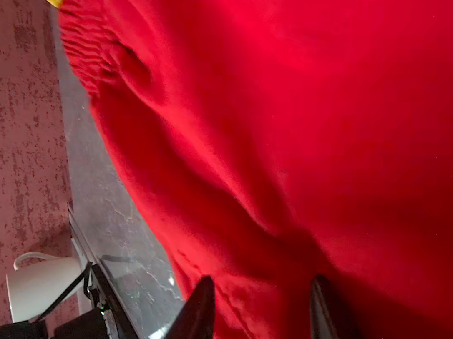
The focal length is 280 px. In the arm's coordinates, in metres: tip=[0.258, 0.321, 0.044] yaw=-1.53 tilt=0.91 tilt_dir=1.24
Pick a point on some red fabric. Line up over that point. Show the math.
Red fabric: at (367, 70)
Where the gripper would land: (267, 284)
Gap right in the picture ≈ 0.027 m
Gap up in the picture ≈ 0.068 m
Picture right, in the arm's axes = (cos(yaw), sin(yaw)) = (cos(-1.53), sin(-1.53)) = (0.041, -0.999)
Picture up, in the arm's axes = (-sin(yaw), cos(yaw)) = (0.999, 0.041)
Move = gap right × picture right + gap up × picture up = 0.027 × (0.041, -0.999) + 0.068 × (0.999, 0.041) = (0.069, -0.024) m
New position = tip + move = (0.258, 0.321) + (0.069, -0.024) = (0.327, 0.297) m
Length of the move = √(0.069² + (-0.024)²) = 0.073 m
Already lined up (within 0.02 m)? 0.073 ≥ 0.02, so no
